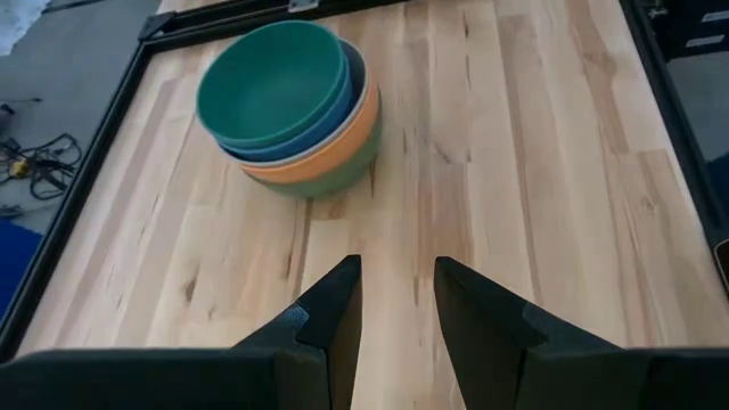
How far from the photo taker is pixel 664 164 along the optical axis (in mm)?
340

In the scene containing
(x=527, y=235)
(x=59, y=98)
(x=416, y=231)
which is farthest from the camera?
(x=59, y=98)

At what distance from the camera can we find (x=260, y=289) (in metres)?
0.392

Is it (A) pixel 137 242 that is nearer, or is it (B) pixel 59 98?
(A) pixel 137 242

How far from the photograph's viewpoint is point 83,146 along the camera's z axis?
2.113m

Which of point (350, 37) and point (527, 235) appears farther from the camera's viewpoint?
point (350, 37)

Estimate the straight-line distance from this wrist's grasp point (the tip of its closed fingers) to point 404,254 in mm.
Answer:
261

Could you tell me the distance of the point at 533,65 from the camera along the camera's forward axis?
432mm

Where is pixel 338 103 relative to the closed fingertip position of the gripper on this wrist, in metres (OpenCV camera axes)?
(-0.035, -0.112, 0.215)

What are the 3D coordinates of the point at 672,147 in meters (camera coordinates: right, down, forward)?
(0.289, -0.058, 0.346)

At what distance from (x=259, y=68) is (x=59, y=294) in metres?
0.382

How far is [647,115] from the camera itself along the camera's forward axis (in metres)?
0.367

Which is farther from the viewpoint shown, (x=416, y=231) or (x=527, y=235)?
(x=416, y=231)

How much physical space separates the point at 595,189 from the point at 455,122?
0.160 meters

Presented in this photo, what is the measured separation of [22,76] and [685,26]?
12.409 feet

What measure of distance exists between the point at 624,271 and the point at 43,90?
3436 millimetres

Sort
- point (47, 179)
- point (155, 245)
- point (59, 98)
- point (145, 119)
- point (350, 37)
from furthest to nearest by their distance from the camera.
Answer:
point (59, 98) → point (47, 179) → point (145, 119) → point (350, 37) → point (155, 245)

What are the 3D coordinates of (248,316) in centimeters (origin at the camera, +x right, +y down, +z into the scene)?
(-12.3, 11.1, 38.1)

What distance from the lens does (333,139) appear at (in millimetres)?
322

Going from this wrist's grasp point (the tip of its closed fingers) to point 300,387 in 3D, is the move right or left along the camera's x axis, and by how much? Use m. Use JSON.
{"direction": "left", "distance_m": 0.018}

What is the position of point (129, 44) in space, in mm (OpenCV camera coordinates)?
(-1646, -1133, 2522)

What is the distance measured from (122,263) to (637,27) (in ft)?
2.215

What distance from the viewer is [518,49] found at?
0.448 metres

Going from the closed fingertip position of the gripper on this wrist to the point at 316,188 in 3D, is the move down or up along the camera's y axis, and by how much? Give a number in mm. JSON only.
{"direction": "up", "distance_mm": 40}

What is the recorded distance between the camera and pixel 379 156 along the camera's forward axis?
1.408 feet

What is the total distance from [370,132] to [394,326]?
184 millimetres

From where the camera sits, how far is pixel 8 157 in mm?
2233
